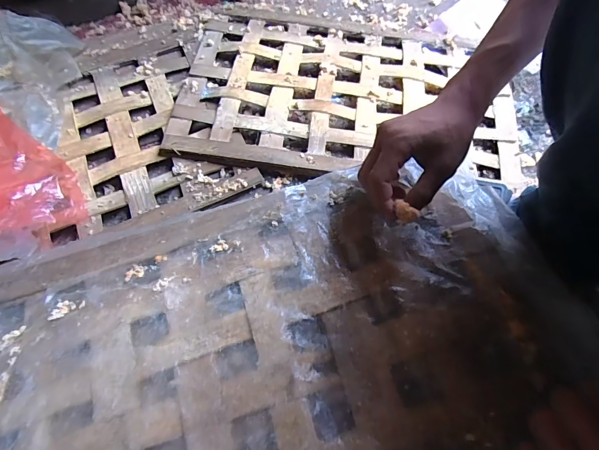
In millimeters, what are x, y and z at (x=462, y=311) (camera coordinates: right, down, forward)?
(155, 82, 325)

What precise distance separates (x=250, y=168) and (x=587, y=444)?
444 millimetres

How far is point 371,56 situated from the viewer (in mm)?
594

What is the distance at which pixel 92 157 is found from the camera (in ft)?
1.743

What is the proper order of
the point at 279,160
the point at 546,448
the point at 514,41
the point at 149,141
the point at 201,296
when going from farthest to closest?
1. the point at 149,141
2. the point at 279,160
3. the point at 201,296
4. the point at 514,41
5. the point at 546,448

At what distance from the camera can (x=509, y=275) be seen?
0.335 meters

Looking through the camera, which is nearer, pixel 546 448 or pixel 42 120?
pixel 546 448

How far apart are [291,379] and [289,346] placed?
0.094 feet

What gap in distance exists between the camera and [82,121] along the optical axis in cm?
53.7

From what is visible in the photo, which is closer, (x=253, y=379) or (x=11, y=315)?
(x=253, y=379)

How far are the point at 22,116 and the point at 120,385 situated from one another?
0.391 m

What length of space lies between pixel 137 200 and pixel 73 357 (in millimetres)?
220

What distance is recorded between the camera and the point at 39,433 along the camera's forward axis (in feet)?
1.043

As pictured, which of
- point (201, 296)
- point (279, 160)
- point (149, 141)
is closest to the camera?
point (201, 296)

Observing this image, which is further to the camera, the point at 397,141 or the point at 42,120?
the point at 42,120

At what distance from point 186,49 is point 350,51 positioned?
28.6 centimetres

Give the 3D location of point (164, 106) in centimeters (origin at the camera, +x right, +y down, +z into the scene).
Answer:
(-21.1, -18.6, 54.9)

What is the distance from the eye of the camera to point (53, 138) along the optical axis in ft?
1.691

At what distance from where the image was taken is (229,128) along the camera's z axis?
519 mm

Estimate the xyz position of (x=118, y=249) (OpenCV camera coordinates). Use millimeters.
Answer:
(-198, 27, 388)

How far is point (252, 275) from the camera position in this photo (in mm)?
364

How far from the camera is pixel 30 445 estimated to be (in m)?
0.313

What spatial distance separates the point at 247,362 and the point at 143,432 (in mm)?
104
